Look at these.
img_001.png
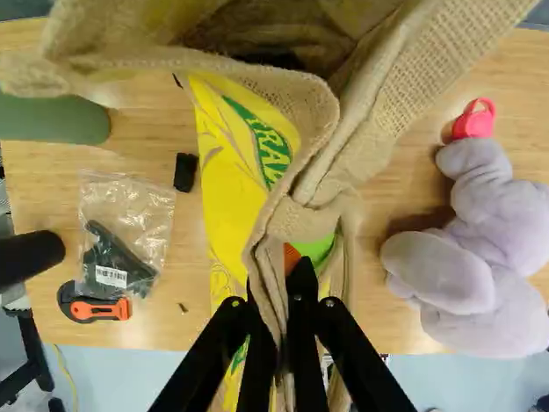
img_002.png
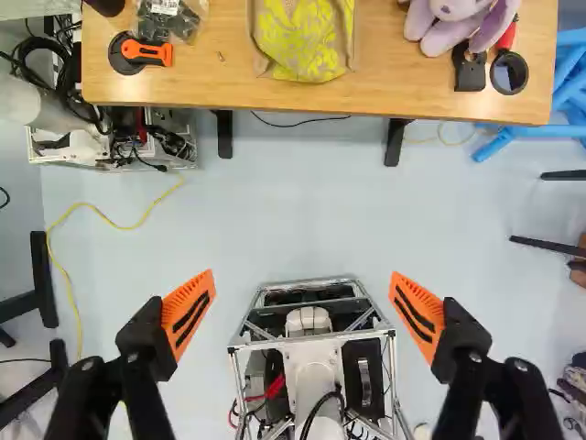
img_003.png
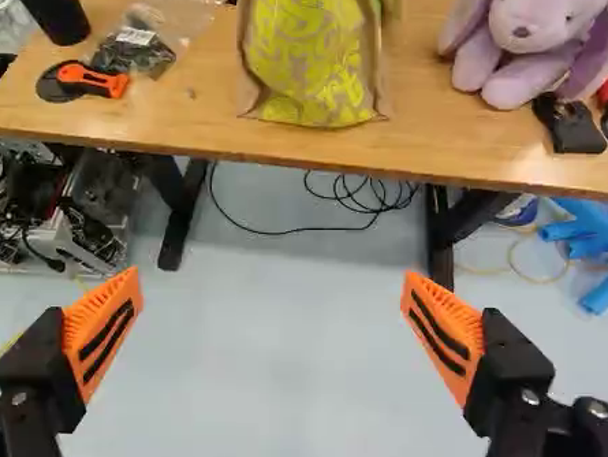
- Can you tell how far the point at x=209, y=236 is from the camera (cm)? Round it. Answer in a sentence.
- The image puts the point at x=209, y=236 at a depth of 114 centimeters.
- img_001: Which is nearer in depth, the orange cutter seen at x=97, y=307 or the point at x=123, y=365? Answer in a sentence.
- Of the orange cutter seen at x=97, y=307 and the point at x=123, y=365, the shallower in depth is the orange cutter seen at x=97, y=307.
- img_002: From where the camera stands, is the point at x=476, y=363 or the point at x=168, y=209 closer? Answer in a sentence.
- The nearer to the camera, of the point at x=476, y=363 and the point at x=168, y=209, is the point at x=476, y=363.
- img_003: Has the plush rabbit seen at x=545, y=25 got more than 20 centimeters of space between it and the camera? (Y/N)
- Y
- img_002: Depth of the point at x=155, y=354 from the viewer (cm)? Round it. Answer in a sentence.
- Along the camera's viewing axis, the point at x=155, y=354 is 11 centimeters out.
